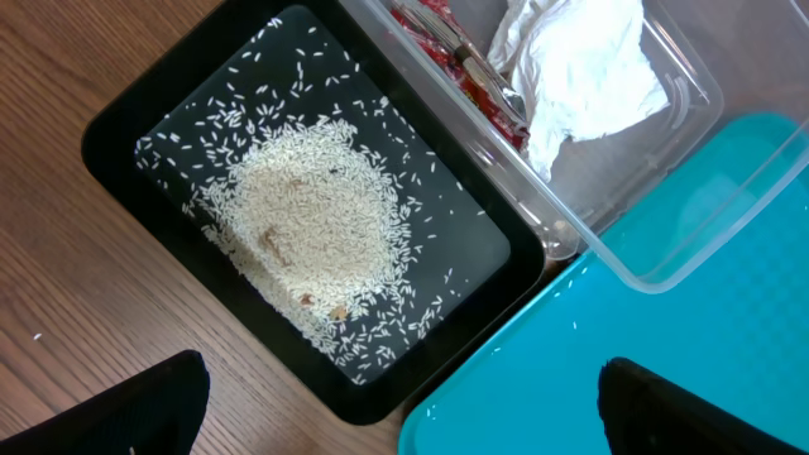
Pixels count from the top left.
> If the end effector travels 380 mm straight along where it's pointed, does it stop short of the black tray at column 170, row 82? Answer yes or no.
no
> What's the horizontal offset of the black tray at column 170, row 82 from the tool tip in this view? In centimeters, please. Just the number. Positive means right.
-15.6
